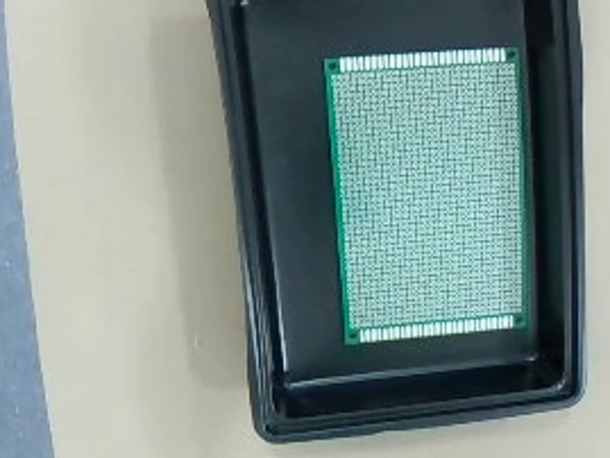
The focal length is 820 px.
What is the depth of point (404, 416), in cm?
33.0
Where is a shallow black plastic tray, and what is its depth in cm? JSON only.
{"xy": [286, 7], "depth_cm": 30.6}
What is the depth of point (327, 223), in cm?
33.2
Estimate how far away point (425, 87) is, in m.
0.316
